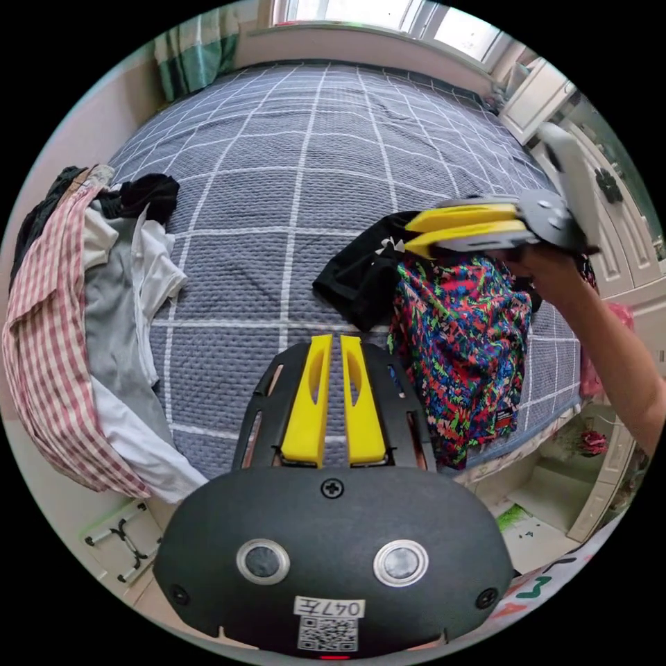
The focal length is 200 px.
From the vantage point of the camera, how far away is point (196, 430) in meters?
0.21

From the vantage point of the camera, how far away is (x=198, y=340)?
0.731ft

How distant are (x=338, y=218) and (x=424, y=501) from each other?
32.9 cm

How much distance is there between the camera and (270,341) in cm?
23.7

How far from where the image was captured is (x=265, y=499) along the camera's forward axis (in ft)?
0.14

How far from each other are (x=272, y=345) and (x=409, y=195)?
0.37 metres

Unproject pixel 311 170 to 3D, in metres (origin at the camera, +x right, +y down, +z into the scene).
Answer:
(-0.045, -0.306, 0.278)

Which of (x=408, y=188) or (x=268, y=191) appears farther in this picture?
(x=408, y=188)

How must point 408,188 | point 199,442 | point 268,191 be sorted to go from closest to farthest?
point 199,442 < point 268,191 < point 408,188

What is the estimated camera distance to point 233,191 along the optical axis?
0.830ft

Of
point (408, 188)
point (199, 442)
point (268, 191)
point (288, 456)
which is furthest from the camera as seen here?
point (408, 188)

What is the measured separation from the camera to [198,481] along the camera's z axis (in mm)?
179

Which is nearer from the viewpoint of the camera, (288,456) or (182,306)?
(288,456)

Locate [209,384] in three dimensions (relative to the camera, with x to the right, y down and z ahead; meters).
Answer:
(-0.163, 0.061, 0.216)

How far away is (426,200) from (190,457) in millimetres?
597

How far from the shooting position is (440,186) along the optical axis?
317 millimetres

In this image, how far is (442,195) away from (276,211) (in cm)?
34.3

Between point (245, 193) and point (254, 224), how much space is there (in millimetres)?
74

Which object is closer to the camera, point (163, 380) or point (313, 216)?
point (163, 380)

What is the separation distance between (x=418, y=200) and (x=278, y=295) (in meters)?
0.32

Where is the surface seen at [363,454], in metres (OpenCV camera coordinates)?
(0.010, 0.042, 0.063)

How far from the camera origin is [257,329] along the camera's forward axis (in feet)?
0.78

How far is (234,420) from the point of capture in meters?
0.22
